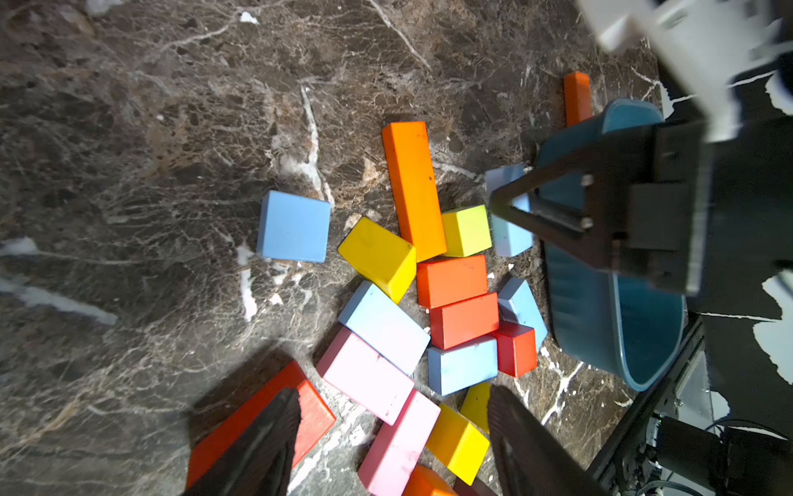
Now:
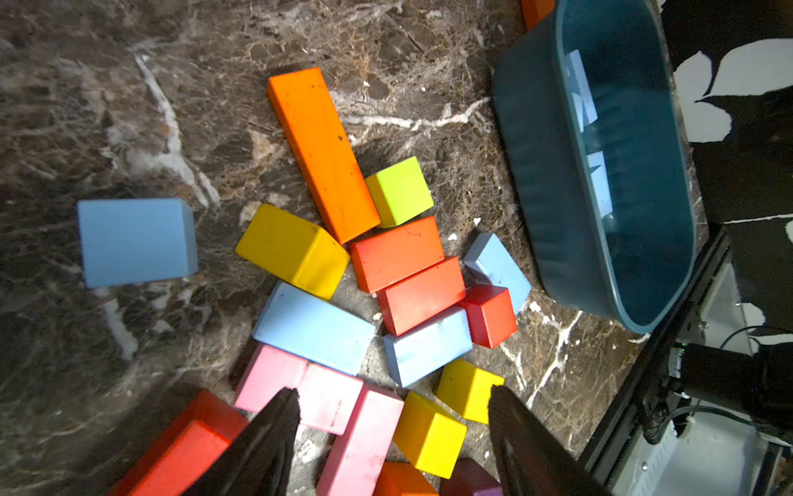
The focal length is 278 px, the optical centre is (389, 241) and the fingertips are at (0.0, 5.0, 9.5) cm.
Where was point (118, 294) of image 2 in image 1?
[252, 265]
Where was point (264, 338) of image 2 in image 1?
[352, 326]
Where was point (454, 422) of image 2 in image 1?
[481, 434]
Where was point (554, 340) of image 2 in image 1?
[556, 386]
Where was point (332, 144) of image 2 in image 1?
[424, 182]
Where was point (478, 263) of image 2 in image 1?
[510, 302]
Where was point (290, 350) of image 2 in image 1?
[368, 341]
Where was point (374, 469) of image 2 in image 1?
[410, 463]
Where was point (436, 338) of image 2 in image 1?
[471, 359]
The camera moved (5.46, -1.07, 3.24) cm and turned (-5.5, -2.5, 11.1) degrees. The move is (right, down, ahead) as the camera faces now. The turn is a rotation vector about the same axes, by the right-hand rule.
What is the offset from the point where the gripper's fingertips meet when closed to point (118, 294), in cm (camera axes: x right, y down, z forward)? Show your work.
Match in image 1: (252, 265)
Lens distortion: small
Without the rotation = (252, 265) rotated by (5.5, 2.5, -11.1) degrees = (272, 262)
Parallax in x = 272 − 118 = 154 px
Pixels from centre = 272 − 389 = -117 px
Depth = (focal length × move right − pixels from centre × move ahead) / parallax = (278 × 5.46 − (-117) × 3.24) / 154 = (1517.88 − (-379.08)) / 154 = 1896.96 / 154 = 12.3 cm
Right of the camera = (x − centre x) × depth / focal length = (118 − 389) × 12.3 / 278 = -12.0 cm
Down from the camera = (y − centre y) × depth / focal length = (294 − 241) × 12.3 / 278 = 2.3 cm
Offset = (right, down, depth) − fingertips = (-12.0, 2.3, 12.3) − (0.0, 5.0, 9.5) = (-12.0, -2.7, 2.8) cm
Between the fingers? no
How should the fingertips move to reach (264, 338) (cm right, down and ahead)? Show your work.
Match in image 1: (352, 326)
Lens distortion: small
Without the rotation = (352, 326) rotated by (5.5, 2.5, -11.1) degrees = (379, 302)
Parallax in x = 379 − 264 = 115 px
Pixels from centre = 379 − 389 = -10 px
Depth = (focal length × move right − pixels from centre × move ahead) / parallax = (278 × 5.46 − (-10) × 3.24) / 115 = (1517.88 − (-32.4)) / 115 = 1550.28 / 115 = 13.5 cm
Right of the camera ≈ -6.0 cm
Down from the camera ≈ 4.4 cm
Offset = (right, down, depth) − fingertips = (-6.0, 4.4, 13.5) − (0.0, 5.0, 9.5) = (-6.0, -0.6, 4.0) cm
Between the fingers? no
